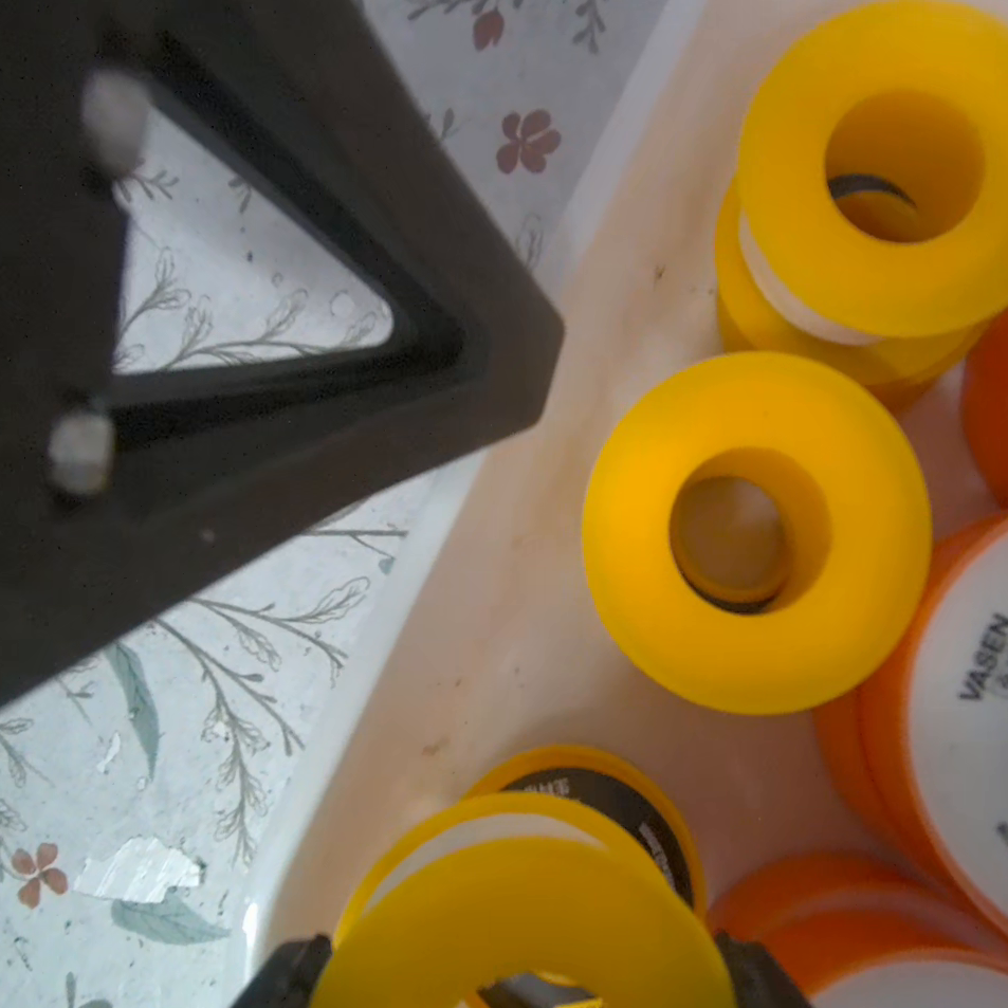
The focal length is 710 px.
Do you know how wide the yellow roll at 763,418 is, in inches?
2.3in
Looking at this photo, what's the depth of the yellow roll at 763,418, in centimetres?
12.2cm
